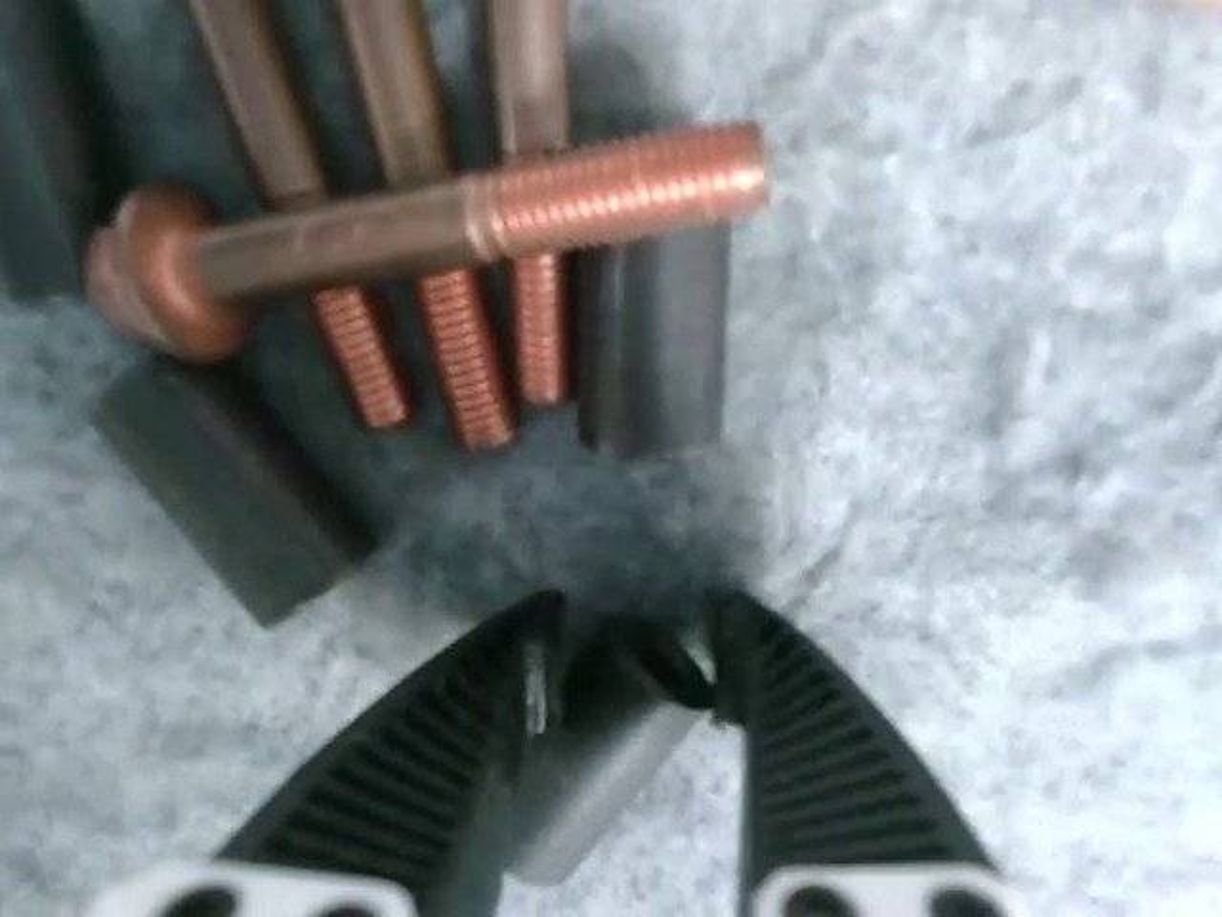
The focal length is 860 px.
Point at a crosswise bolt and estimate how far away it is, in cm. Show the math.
Pixel: (440, 218)
Endpoints: (91, 281), (750, 211)
Size in the image = sqrt((750 - 91)^2 + (281 - 211)^2) = 663 px
Physical size ≈ 7.5 cm
Depth = focal length * physical size / size in the image = 860 * 7.5 / 663 = 9.7 cm
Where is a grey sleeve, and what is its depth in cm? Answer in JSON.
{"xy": [583, 776], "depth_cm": 11.3}
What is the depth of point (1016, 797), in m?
0.127
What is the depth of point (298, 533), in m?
0.108
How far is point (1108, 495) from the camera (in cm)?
11.7
